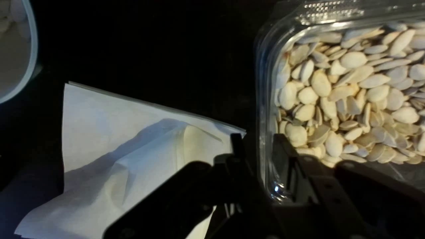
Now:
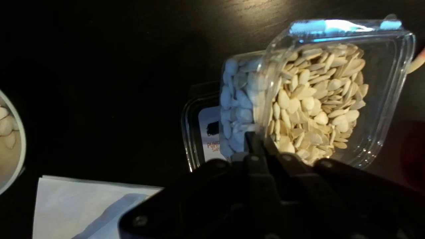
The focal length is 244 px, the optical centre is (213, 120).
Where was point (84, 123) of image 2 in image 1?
[117, 19]
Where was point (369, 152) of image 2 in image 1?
out of view
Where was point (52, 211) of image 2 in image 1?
[81, 122]
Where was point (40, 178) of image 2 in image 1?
[66, 84]
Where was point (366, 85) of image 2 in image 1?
out of view
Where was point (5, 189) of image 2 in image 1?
[18, 90]
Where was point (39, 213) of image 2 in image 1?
[68, 123]
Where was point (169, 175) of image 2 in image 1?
[217, 103]
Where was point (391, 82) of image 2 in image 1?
out of view
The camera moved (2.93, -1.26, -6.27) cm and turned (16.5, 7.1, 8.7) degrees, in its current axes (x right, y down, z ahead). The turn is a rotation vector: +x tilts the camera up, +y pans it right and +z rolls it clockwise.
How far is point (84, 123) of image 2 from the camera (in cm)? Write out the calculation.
Same point in image 1: (117, 19)
Lens distortion: small
Without the rotation = (117, 19) rotated by (-16.5, -7.1, -8.7) degrees = (79, 108)
Disparity in y = 108 - 123 = -15 px
Pixels from centre = 108 - 120 = -12 px
Depth = (focal length * move down - pixels from centre * move ahead) / disparity = (244 * (-1.26) - (-12) * (-6.27)) / (-15) = (-307.44 - 75.24) / (-15) = -382.68 / (-15) = 25.5 cm
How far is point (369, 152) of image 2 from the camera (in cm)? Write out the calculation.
Same point in image 1: out of view, so can't triangulate
Depth by eye: about 19.6 cm
